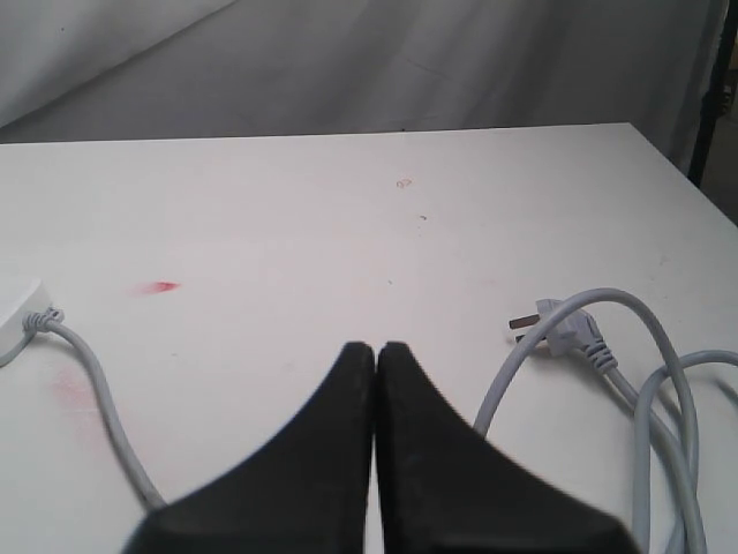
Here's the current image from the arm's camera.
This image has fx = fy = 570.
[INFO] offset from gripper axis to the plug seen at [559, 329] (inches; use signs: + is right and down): [4.5, 3.5]
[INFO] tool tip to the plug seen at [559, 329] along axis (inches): 7.9
